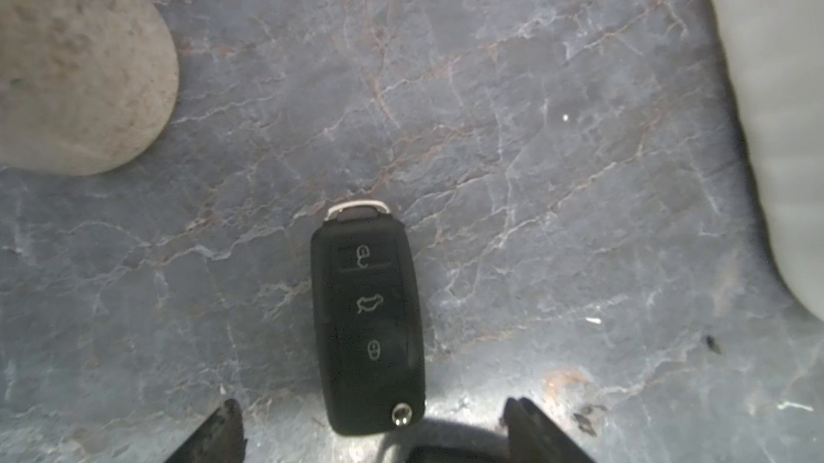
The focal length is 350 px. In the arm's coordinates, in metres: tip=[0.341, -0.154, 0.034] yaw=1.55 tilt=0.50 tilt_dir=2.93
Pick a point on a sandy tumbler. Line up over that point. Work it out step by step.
Sandy tumbler: pixel (0, 35)
Spot straight below the gripper: (370, 392)
Gap right in the picture ~ -0.067 m
Gap up in the picture ~ 0.079 m
Picture right, in the arm's axes = (cos(yaw), sin(yaw)) = (cos(1.55), sin(1.55)) = (0.021, 1.000)
Picture up, in the arm's axes = (-sin(yaw), cos(yaw)) = (-1.000, 0.021)
Move = gap right * picture right + gap up * picture up = -0.067 * (0.021, 1.000) + 0.079 * (-1.000, 0.021) = (-0.080, -0.065) m
Target = tip + move = (0.341, -0.154) + (-0.080, -0.065) = (0.261, -0.219) m
Distance to move = sqrt((-0.080)**2 + (-0.065)**2) = 0.103 m
Already lined up (within 0.02 m)? 0.103 >= 0.02, so no
